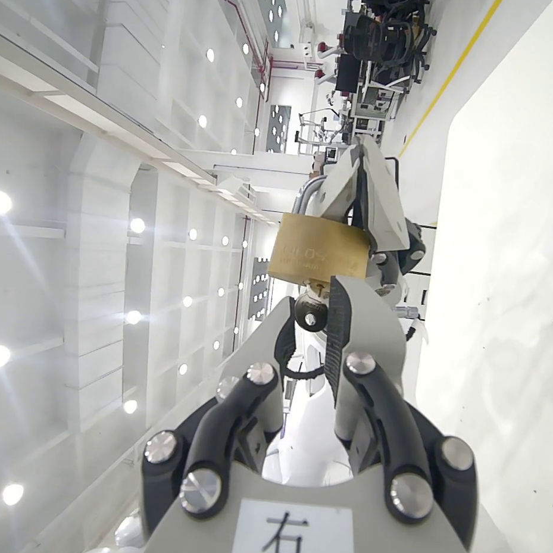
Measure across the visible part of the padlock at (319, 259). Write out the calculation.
Physical size ≈ 4.3 cm
Edge pixels: (314, 283), (328, 219)
Size in the image = √((328 − 314)² + (283 − 219)²) = 66 px
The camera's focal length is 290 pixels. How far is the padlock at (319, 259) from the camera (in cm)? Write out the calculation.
Distance from the camera = focal length × physical size ÷ size in the image = 290 × 4.3 ÷ 66 = 18.9 cm
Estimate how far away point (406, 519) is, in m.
0.064
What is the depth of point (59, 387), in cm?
396.4
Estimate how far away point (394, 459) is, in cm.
7.5
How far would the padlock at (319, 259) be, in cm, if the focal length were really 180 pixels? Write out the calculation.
Distance from the camera = focal length × physical size ÷ size in the image = 180 × 4.3 ÷ 66 = 11.7 cm
